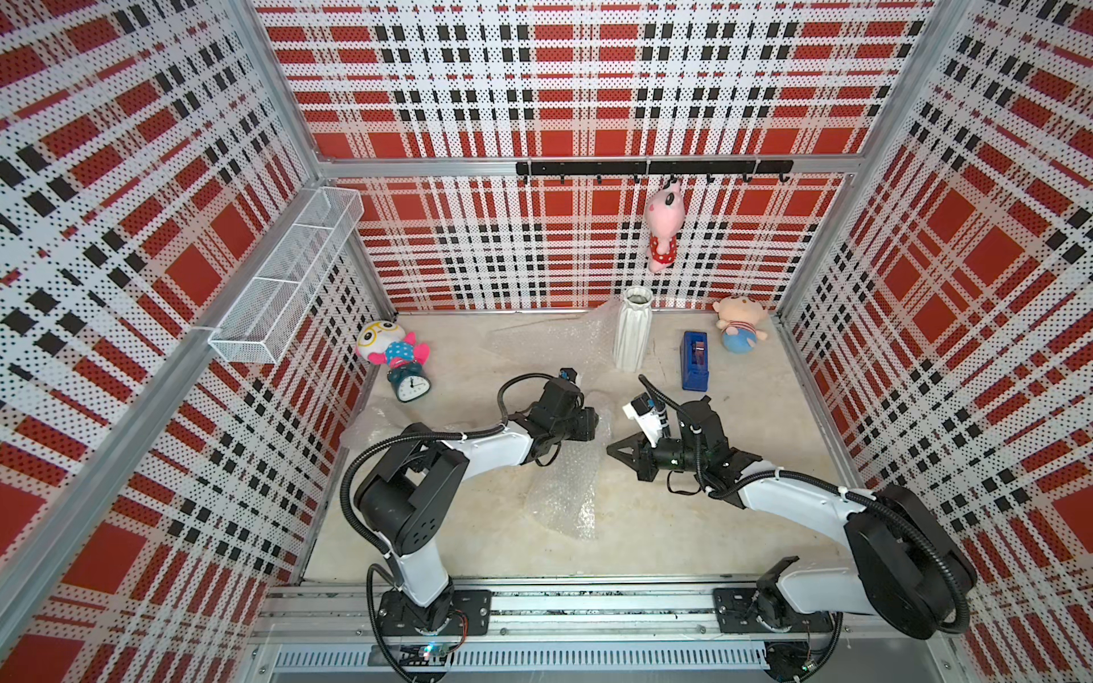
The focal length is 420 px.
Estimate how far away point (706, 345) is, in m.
1.084
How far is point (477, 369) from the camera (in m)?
1.110
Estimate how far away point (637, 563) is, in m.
0.811
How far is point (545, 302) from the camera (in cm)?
127.4
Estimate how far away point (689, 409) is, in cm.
70.1
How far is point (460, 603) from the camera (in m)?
0.756
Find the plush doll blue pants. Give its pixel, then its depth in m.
(740, 319), 1.145 m
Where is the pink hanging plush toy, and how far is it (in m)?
(664, 229), 0.939 m
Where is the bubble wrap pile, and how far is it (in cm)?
(584, 344), 110.1 cm
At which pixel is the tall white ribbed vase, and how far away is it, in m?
(632, 330), 0.978 m
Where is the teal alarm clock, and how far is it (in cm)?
(410, 382), 101.6 cm
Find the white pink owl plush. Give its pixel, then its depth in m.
(382, 342), 1.079 m
